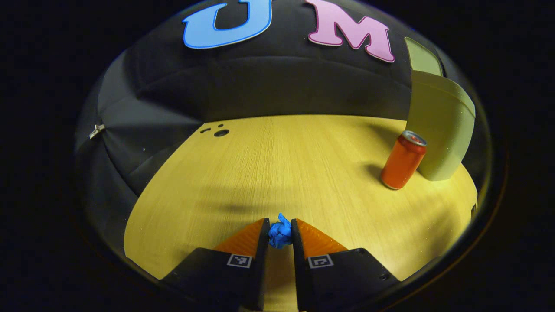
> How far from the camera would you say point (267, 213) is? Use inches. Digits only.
7.7
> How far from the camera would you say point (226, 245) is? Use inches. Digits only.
3.1
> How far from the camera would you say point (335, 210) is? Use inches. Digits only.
7.5
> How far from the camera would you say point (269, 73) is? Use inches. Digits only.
13.9
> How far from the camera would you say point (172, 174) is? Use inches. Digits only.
10.6
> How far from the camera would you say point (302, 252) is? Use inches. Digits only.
2.9
